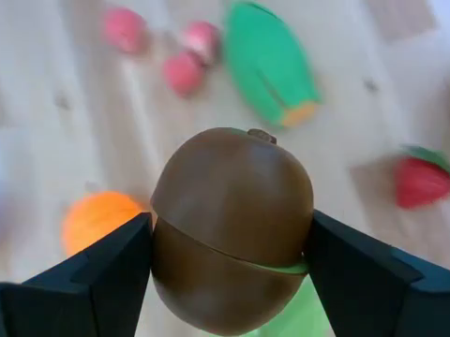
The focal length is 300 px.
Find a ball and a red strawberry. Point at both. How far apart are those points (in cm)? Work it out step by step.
Ball: pixel (105, 210), depth ≈ 18.8 cm
Red strawberry: pixel (426, 183), depth ≈ 17.5 cm
Difference in the image plane ≈ 19.1 cm
Depth difference = 18.8 − 17.5 = 1.3 cm
Total distance = √(difference in the image plane² + depth difference²) = √(19.1² + 1.3²) = 19.1 cm
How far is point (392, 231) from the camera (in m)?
0.20
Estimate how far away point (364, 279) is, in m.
0.07
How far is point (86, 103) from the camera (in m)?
0.24
